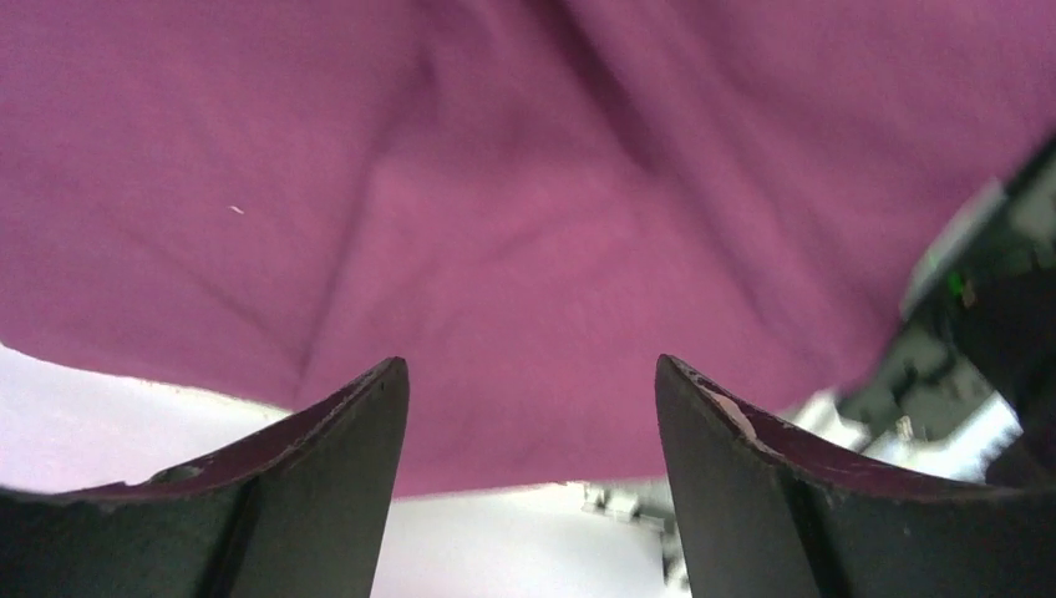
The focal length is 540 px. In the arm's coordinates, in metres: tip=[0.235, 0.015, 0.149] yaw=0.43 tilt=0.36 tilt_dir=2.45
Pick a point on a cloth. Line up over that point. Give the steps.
Cloth: pixel (529, 192)
Where the gripper would land: (576, 189)
Gap right in the image ≈ -0.023 m
Gap up in the image ≈ -0.003 m
Image right, in the arm's axes = (cos(yaw), sin(yaw)) = (cos(0.43), sin(0.43)) = (0.909, 0.417)
Image up, in the arm's axes = (-sin(yaw), cos(yaw)) = (-0.417, 0.909)
Move = gap right × image right + gap up × image up = -0.023 × (0.909, 0.417) + (-0.003) × (-0.417, 0.909) = (-0.020, -0.012) m
Target = tip + move = (0.235, 0.015) + (-0.020, -0.012) = (0.215, 0.003) m
Length of the move = √((-0.020)² + (-0.012)²) = 0.023 m
Already lined up (within 0.02 m)? 0.023 ≥ 0.02, so no
